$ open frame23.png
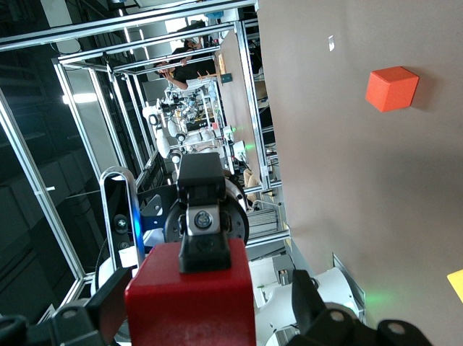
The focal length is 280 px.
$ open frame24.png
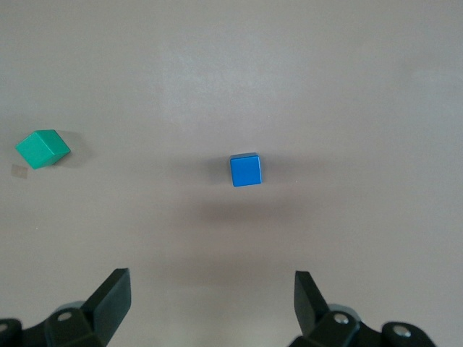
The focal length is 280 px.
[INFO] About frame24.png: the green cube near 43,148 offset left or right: Left: 30.8 centimeters.
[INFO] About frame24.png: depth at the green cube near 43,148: 46.9 centimeters.
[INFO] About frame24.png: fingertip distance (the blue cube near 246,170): 32.3 centimeters.
